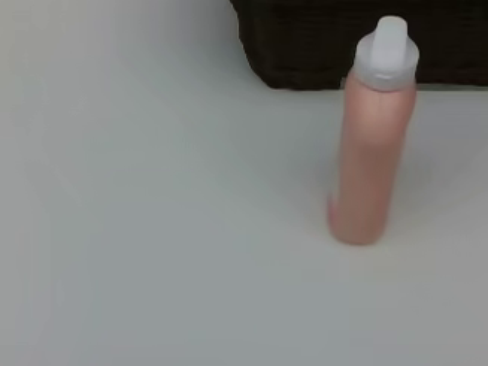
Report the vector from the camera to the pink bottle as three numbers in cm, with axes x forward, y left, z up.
(40.6, -7.2, 3.6)
